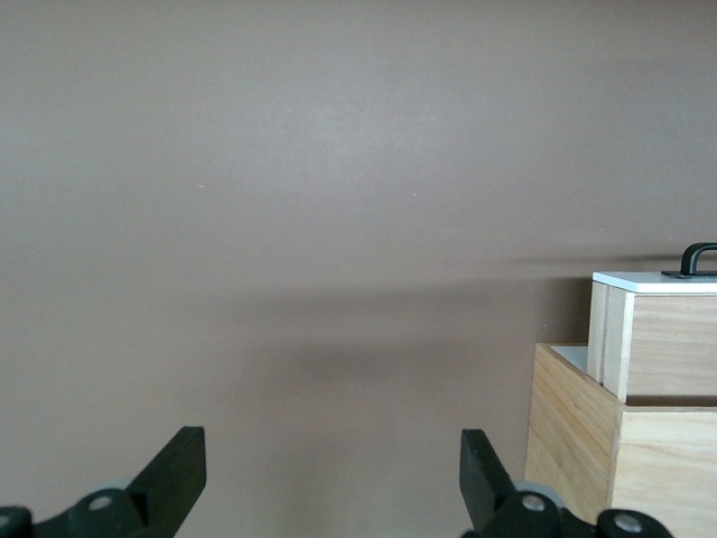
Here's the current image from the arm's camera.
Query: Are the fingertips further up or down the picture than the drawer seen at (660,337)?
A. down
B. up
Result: A
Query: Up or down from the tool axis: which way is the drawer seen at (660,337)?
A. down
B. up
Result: A
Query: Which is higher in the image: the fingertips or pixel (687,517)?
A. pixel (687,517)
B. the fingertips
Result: B
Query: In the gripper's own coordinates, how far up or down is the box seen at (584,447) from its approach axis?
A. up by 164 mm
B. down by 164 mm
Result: B
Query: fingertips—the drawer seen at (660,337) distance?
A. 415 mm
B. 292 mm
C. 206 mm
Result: A
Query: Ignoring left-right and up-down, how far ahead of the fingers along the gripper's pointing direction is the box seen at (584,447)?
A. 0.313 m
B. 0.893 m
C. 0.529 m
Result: A
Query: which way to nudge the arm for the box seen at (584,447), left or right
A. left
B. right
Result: B
